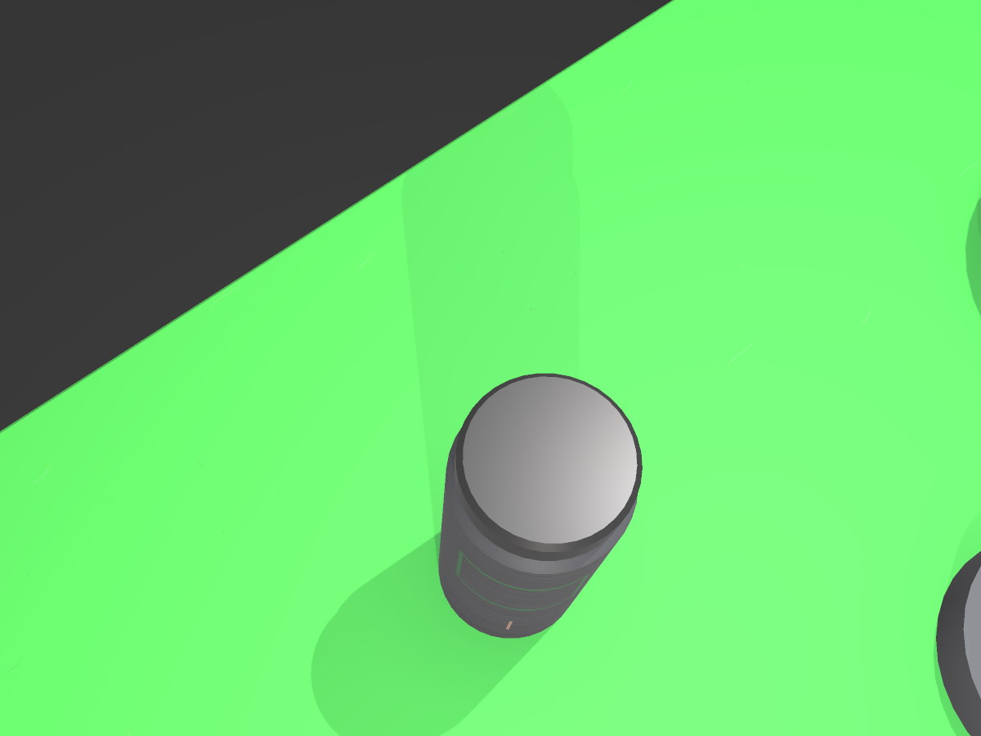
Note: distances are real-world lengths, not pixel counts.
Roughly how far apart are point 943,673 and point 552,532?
236 mm

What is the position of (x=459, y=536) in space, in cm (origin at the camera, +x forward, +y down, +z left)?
(31.7, 5.3, 1.0)

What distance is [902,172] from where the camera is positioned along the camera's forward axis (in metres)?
0.532

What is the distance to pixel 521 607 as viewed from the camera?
35.3cm

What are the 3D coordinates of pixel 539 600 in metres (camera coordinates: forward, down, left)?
(0.343, 0.078, -0.017)

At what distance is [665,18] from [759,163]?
10.3 cm

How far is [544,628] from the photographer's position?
16.37 inches

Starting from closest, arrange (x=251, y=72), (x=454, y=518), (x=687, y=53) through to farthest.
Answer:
(x=454, y=518) → (x=687, y=53) → (x=251, y=72)

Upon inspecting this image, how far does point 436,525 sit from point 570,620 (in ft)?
0.229

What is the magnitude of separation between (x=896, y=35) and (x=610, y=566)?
348mm

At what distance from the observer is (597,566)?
32.7 cm

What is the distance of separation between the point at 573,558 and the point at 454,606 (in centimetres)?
12.4

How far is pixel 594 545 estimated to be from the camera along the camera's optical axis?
11.58 inches

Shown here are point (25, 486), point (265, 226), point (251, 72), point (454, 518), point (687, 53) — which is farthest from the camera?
point (251, 72)

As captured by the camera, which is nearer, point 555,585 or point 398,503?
point 555,585

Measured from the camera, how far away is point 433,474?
0.450m

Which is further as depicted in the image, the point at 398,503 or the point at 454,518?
the point at 398,503

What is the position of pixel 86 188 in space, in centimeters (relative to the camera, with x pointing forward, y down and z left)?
(156.0, -27.5, 62.0)

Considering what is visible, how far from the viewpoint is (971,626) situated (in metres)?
0.414

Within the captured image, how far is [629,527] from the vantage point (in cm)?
44.6

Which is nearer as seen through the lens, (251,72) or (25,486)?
(25,486)

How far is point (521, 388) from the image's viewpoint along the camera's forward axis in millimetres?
305

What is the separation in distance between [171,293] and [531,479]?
130.5 cm
